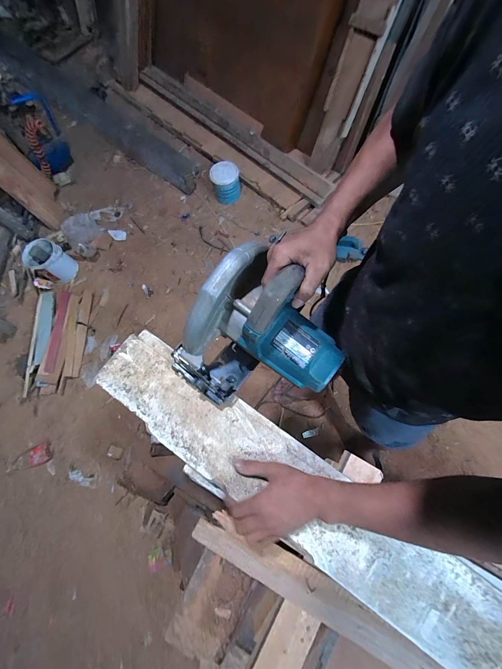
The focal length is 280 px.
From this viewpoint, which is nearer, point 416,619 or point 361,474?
point 416,619

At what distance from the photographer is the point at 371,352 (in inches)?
16.58

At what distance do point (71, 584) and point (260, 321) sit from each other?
1.654 metres

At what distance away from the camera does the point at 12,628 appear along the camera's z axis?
129.6cm

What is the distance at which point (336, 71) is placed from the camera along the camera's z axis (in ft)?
5.307

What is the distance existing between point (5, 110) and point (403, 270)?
8.329 feet

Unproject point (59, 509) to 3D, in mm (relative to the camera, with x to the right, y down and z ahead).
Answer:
(-912, 835, 1343)

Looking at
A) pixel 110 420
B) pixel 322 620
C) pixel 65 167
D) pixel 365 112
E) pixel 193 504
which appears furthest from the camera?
pixel 65 167

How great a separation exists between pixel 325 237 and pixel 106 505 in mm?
1552

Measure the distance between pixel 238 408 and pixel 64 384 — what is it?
4.390ft

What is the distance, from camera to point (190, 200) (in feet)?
6.406

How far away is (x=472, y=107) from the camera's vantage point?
8.17 inches

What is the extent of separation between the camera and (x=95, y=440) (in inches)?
55.56

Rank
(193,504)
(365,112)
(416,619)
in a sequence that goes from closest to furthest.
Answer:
(416,619) < (193,504) < (365,112)

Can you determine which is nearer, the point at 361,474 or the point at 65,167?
the point at 361,474

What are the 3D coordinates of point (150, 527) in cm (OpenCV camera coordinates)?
(-45.4, 87.2, 127.2)

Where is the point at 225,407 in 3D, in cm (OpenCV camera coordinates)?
(-4.4, 12.5, 48.3)

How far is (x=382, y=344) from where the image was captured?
15.14 inches

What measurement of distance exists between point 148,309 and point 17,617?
5.150 feet

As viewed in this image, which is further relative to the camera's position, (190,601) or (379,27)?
(379,27)

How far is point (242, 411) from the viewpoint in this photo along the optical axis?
48.1 centimetres

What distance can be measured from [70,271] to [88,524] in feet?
4.352

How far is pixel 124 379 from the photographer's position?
49.4cm
